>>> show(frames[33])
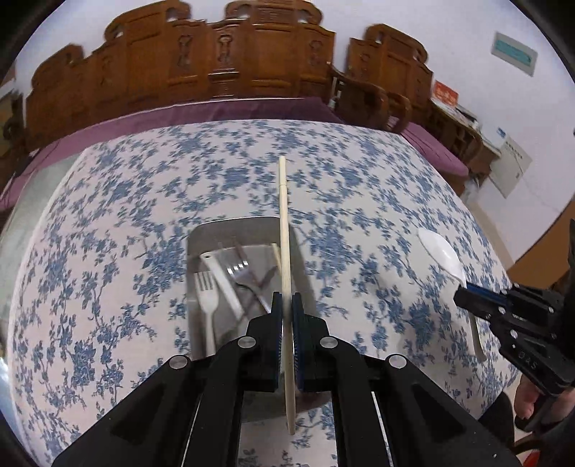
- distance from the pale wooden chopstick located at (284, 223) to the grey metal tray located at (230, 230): 133mm.
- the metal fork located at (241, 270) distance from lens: 269mm.
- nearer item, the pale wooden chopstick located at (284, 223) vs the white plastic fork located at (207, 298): The pale wooden chopstick.
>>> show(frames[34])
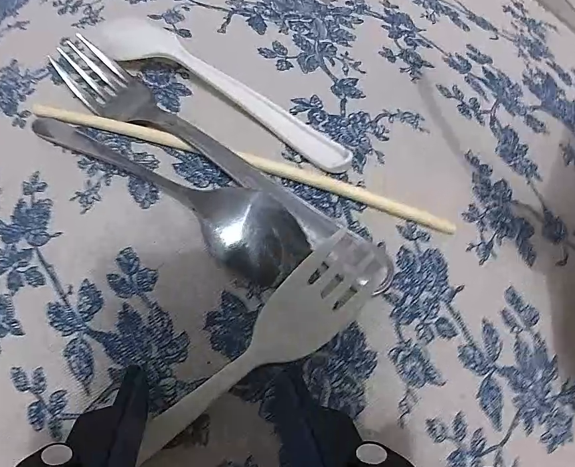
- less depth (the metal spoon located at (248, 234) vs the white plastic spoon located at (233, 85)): The metal spoon.
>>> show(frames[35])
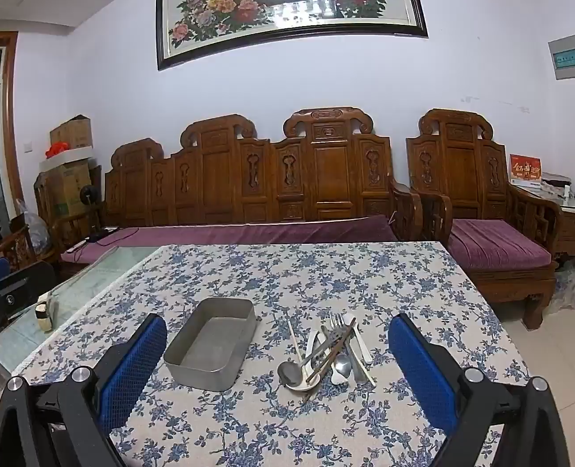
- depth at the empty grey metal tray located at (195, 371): 371mm.
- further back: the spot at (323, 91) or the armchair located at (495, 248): The spot at (323, 91).
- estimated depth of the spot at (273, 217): 1606mm.
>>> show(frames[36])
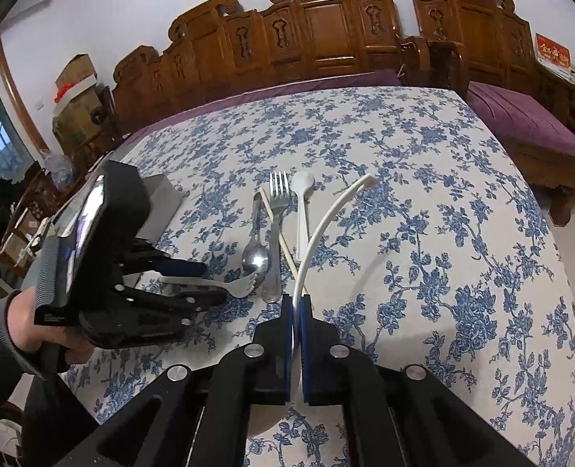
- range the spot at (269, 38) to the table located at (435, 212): 1296mm.
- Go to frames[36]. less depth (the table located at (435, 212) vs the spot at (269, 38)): The table located at (435, 212).
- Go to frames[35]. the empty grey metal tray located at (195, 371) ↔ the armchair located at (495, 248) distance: 1190mm.
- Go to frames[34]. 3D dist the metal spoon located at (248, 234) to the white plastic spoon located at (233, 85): 73mm.
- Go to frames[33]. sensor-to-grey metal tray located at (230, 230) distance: 259mm.
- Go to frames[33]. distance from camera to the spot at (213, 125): 498mm.
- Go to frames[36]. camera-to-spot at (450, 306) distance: 170mm.
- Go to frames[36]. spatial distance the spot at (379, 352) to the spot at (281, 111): 537mm.
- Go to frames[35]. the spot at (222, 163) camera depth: 1642mm.
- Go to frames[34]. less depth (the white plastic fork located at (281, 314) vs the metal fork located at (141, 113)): The white plastic fork.
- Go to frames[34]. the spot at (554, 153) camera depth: 191mm.
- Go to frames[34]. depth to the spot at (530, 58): 232mm.
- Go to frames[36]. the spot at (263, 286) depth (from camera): 237mm.
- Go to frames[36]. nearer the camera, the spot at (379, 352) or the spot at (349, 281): The spot at (379, 352).
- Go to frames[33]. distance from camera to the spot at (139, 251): 261mm.
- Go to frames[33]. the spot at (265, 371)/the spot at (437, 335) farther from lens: The spot at (437, 335).
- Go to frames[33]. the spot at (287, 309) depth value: 123mm.
